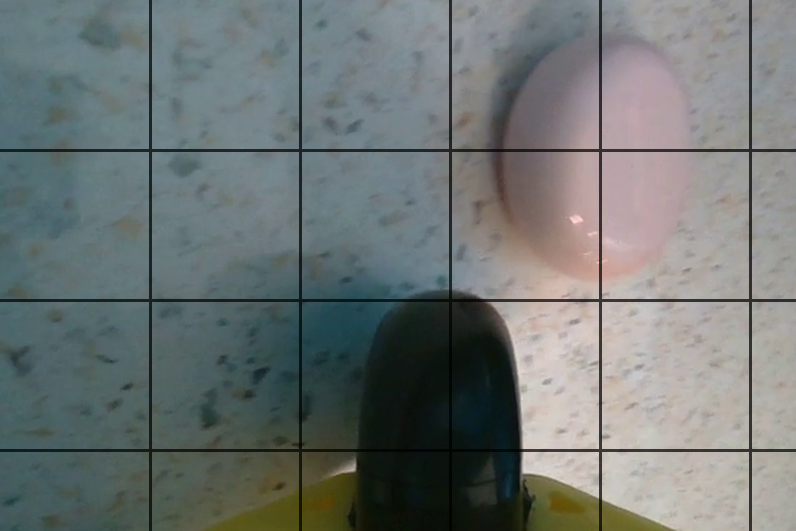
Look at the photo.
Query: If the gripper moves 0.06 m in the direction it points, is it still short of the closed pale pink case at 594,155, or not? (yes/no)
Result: No
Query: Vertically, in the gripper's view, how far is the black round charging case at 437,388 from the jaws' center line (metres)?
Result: 0.033 m up
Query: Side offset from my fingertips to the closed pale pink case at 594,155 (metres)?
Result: 0.027 m right
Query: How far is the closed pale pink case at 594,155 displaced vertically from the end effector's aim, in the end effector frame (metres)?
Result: 0.050 m up
